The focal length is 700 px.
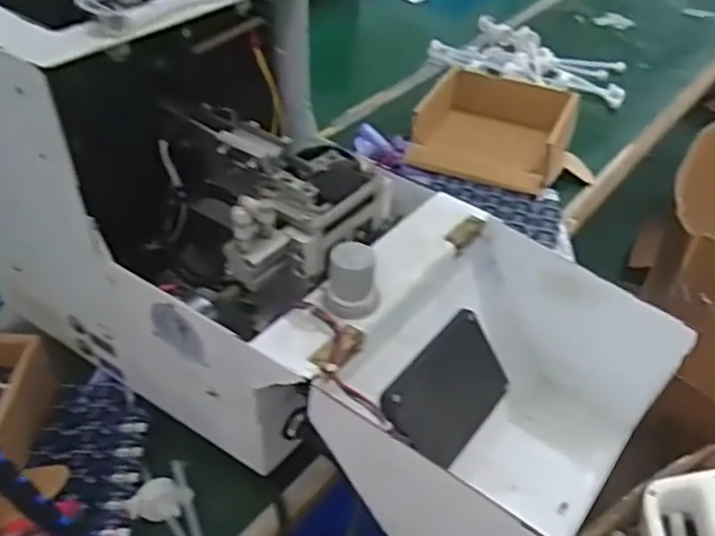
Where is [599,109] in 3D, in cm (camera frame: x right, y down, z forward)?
(35.1, -22.4, 102.5)

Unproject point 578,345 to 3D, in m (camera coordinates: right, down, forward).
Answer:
(0.170, 0.060, 0.520)

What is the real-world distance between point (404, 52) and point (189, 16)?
1.38m

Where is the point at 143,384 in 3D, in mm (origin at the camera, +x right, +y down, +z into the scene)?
(-166, 94, 558)

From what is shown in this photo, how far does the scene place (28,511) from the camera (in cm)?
34.4

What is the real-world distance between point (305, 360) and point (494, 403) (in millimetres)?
185

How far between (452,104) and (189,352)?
0.52 metres

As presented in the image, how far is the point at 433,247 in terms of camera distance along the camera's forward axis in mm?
495

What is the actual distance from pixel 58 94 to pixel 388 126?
0.63 metres

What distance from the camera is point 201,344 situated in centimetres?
45.7

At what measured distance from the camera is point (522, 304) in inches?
21.11

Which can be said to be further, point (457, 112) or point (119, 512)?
point (457, 112)

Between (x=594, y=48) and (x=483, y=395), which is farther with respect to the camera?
(x=594, y=48)

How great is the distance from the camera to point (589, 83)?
1031 millimetres

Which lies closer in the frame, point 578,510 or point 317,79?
point 578,510

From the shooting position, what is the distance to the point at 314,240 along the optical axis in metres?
0.45

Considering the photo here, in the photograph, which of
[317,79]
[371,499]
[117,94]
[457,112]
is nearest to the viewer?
[371,499]

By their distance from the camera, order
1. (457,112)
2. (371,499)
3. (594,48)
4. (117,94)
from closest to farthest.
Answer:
(371,499), (117,94), (457,112), (594,48)

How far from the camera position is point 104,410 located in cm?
55.7

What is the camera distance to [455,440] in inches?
19.54

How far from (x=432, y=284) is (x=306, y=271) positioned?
97mm

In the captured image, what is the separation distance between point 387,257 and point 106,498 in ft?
0.88

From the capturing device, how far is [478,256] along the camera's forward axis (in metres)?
0.55
